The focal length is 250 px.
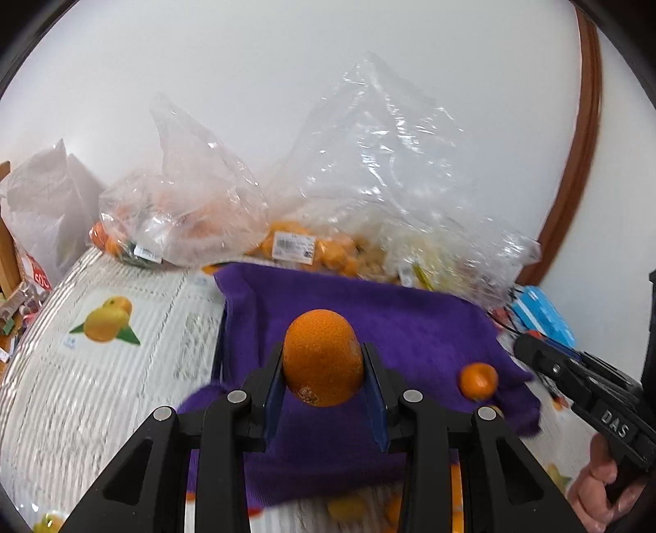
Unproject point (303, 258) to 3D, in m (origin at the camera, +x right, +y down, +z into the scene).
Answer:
(-0.027, -0.035, 0.334)

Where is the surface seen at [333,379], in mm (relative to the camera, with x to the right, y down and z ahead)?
(3, 37, 92)

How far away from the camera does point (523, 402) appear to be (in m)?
0.20

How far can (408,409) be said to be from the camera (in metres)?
0.07

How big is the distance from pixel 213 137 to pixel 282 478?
0.883 ft

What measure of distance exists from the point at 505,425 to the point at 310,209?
0.28 m

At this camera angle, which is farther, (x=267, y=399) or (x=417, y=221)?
(x=417, y=221)

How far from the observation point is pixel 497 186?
1.402 ft

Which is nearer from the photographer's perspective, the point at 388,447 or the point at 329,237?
the point at 388,447

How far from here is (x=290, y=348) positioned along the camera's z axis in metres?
0.10

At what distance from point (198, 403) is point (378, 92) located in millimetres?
295

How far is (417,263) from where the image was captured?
0.33 metres

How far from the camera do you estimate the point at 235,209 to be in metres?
0.22

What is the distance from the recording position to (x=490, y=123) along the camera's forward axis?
342 millimetres

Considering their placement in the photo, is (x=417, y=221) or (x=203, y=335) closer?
(x=417, y=221)

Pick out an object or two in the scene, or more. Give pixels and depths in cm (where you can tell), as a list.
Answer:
- fruit-print tablecloth (107, 328)
- purple towel (410, 328): 30.2 cm
- small orange (477, 380): 21.1 cm

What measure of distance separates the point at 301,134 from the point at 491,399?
1.196ft

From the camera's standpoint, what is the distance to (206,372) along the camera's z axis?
0.18 m
